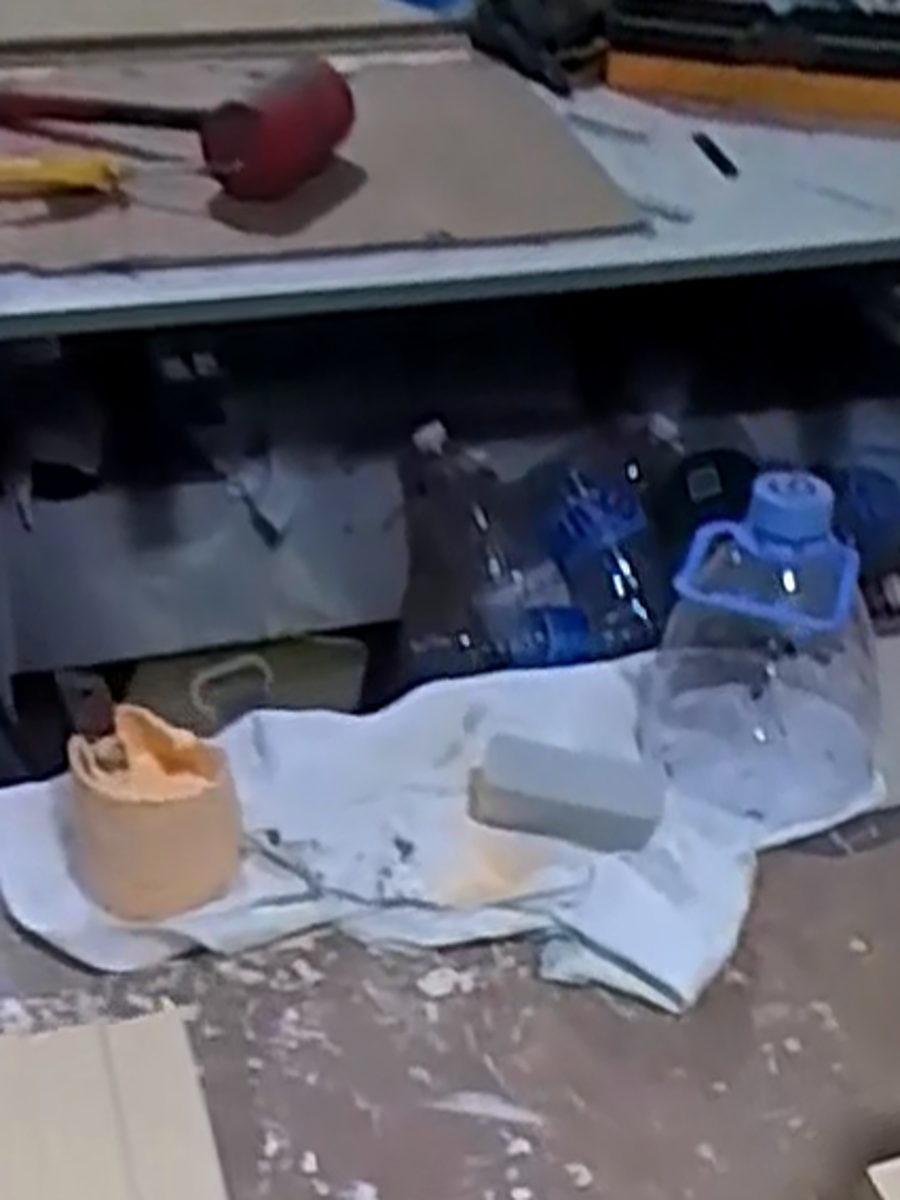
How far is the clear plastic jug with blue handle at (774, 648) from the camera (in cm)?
63.0
